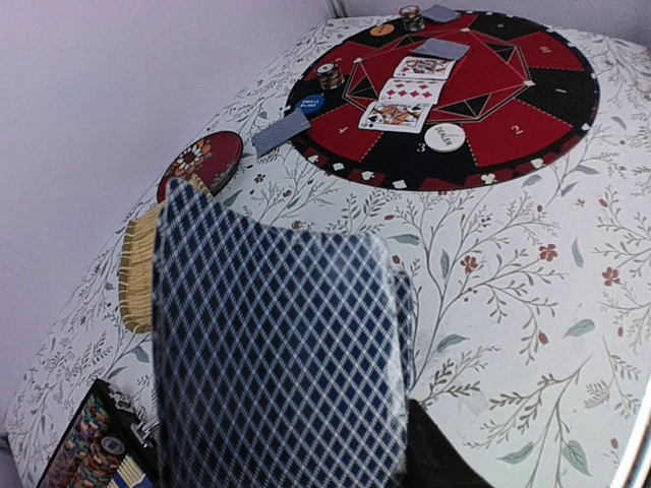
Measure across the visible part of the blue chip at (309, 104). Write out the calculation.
True size ≈ 4.0 cm
Edge pixels: (298, 108), (324, 100)
Size in pixels = sqrt((324 - 298)^2 + (108 - 100)^2) = 27 px
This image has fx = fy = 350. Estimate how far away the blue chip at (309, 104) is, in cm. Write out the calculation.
Distance from the camera = focal length * true size / size in pixels = 350 * 4.0 / 27 = 51.9 cm
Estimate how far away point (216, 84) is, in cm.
58.9
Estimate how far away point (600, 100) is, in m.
0.319
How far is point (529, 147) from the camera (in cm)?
32.0
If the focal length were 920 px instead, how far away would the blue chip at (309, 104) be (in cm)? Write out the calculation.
Distance from the camera = focal length * true size / size in pixels = 920 * 4.0 / 27 = 136.3 cm
